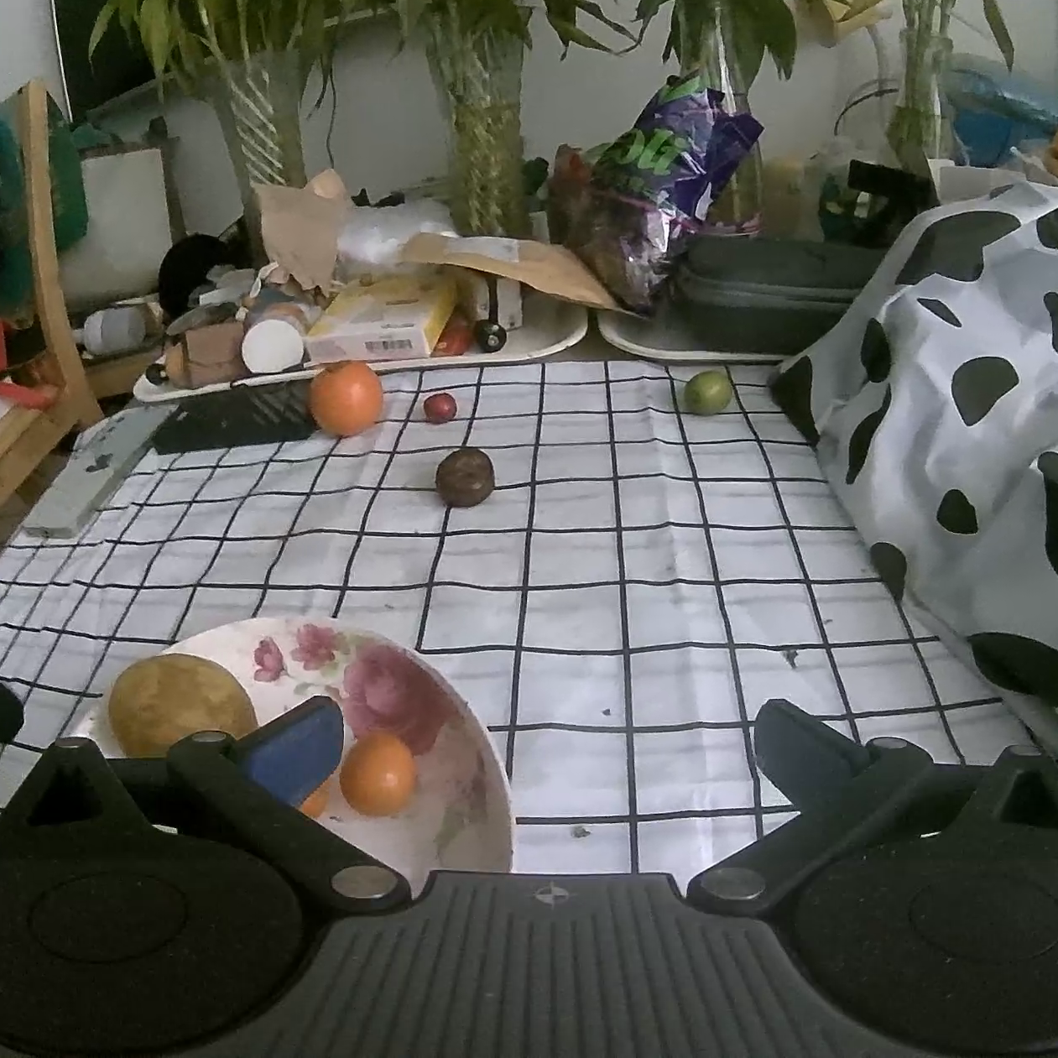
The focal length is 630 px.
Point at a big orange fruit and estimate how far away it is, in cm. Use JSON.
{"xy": [346, 393], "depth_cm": 38.6}
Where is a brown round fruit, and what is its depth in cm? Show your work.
Pixel: (467, 472)
Opposite edges: (465, 448), (465, 507)
Apparent span = 507 - 448 = 59 px
Real span ~ 3.3 cm
Depth = focal length * real span / apparent span = 630 * 3.3 / 59 = 35.2 cm
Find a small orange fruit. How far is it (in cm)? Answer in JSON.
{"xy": [379, 772], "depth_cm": 19.9}
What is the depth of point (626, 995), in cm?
4.0
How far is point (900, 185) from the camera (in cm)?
42.6
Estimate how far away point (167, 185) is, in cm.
79.9
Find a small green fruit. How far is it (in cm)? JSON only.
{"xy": [710, 389], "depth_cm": 38.7}
